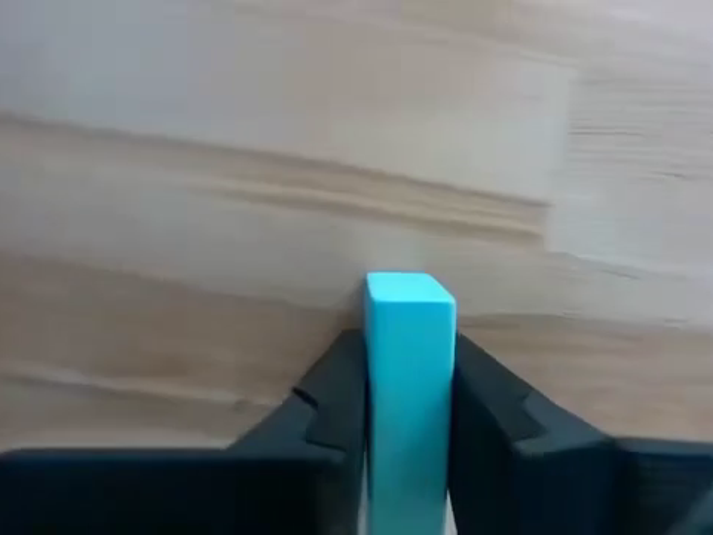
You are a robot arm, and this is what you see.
**How far is pixel (201, 104) from where the picture was taken (millimeters)? Spell it out.**
one hundred two millimetres

**Tell me whether pixel (155, 379) is closer to the camera than the teal block near (410, 390).**
no

**Checking: how far is pixel (706, 349) from my camera right now (millimeters)? Spell it out.**
one hundred twenty millimetres

